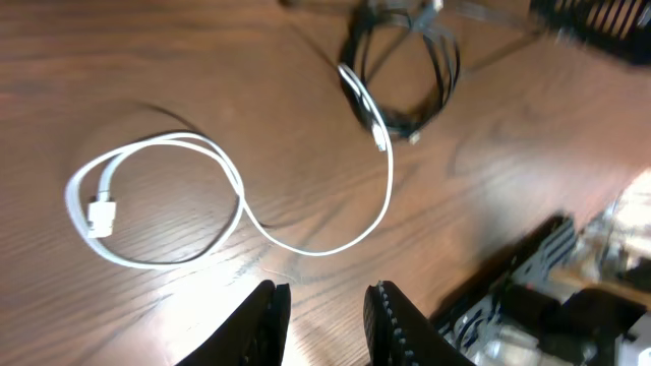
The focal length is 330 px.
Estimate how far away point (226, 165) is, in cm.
29.1
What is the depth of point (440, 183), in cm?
41.4
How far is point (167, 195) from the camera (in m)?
0.272
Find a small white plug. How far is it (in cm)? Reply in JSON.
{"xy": [103, 207], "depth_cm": 25.1}
